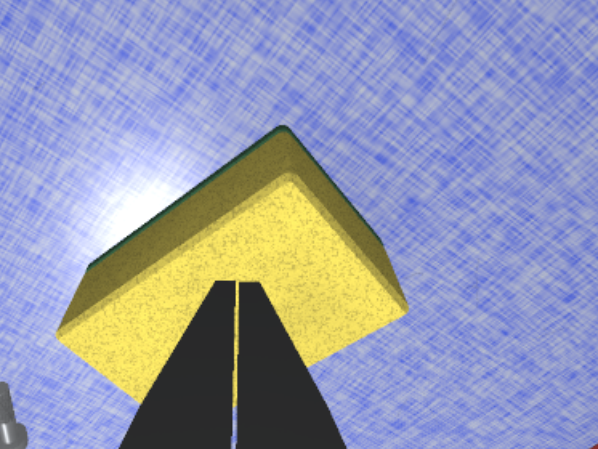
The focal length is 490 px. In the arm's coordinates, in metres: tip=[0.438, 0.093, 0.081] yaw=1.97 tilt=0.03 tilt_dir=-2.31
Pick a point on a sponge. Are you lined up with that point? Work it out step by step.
Sponge: pixel (236, 238)
Going straight down, the gripper lands at: (239, 236)
Gap right in the image ~ 0.000 m
Gap up in the image ~ -0.001 m
Image right, in the arm's axes = (cos(yaw), sin(yaw)) = (cos(1.97), sin(1.97)) = (-0.389, 0.921)
Image up, in the arm's axes = (-sin(yaw), cos(yaw)) = (-0.921, -0.389)
Move = gap right * image right + gap up * image up = 0.000 * (-0.389, 0.921) + (-0.001) * (-0.921, -0.389) = (0.001, 0.000) m
Target = tip + move = (0.438, 0.093) + (0.001, 0.000) = (0.439, 0.093) m
Length of the move = sqrt(0.001**2 + 0.000**2) = 0.001 m
Lined up (within 0.02 m)? 0.001 < 0.02, so yes
